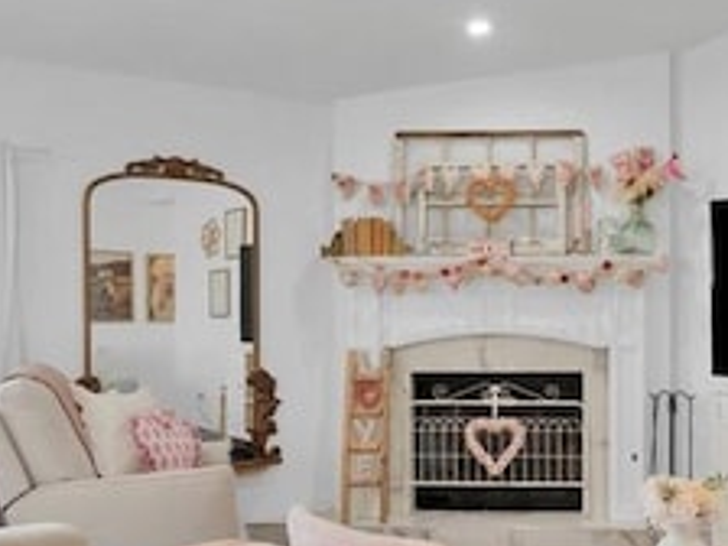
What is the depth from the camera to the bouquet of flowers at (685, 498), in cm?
273.2
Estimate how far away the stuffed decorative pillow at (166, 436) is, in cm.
455.1
